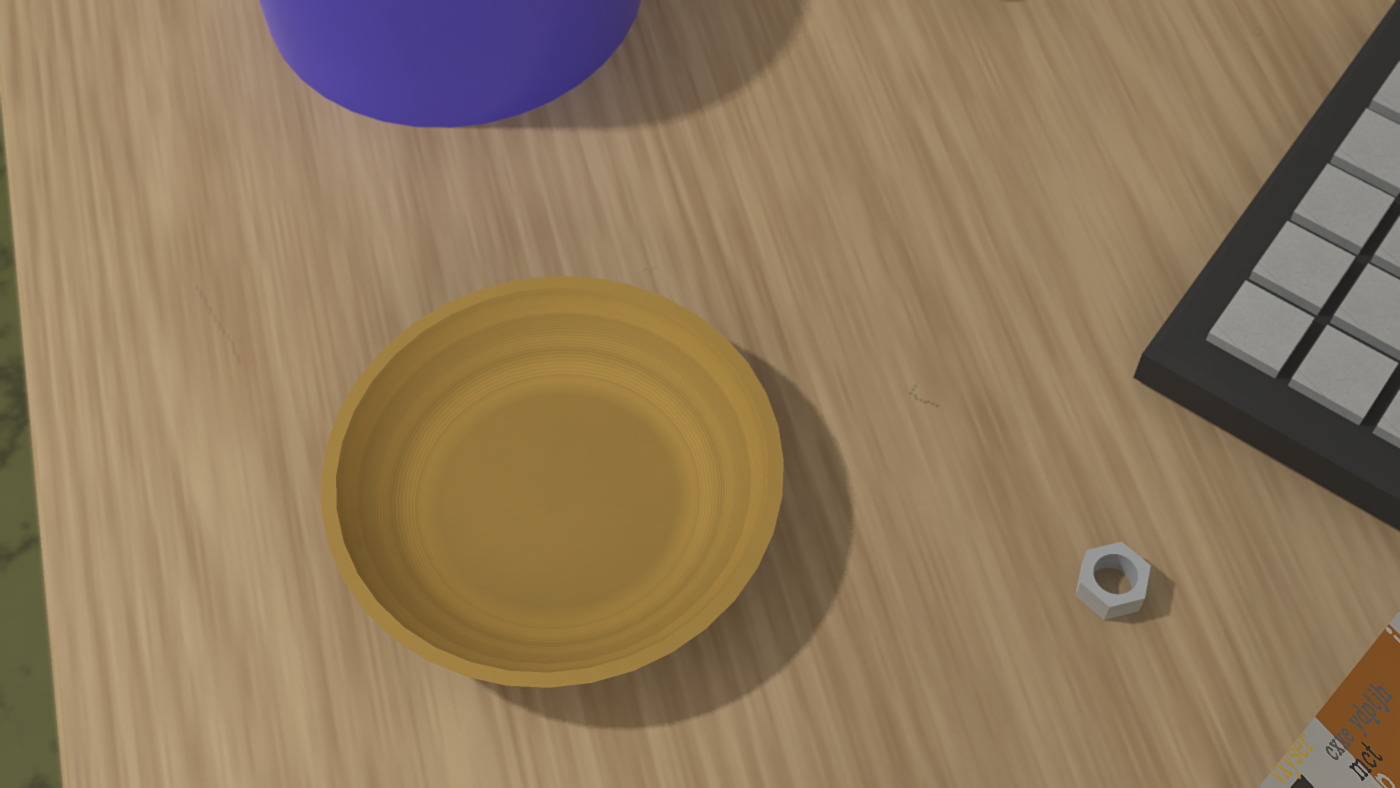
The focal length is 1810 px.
Question: Between the spot at (208, 38) and the bowl near (552, 481), which is nearer the lens?
A: the spot at (208, 38)
B: the bowl near (552, 481)
Answer: B

Question: Which has the larger distance to the camera, the spot at (658, 334) or the spot at (1287, 785)?
A: the spot at (1287, 785)
B: the spot at (658, 334)
Answer: B

Question: Find the distance between the nut near (1121, 563) and the camera.
A: 37 centimetres
B: 163 centimetres
C: 77 centimetres
D: 345 centimetres
Answer: A

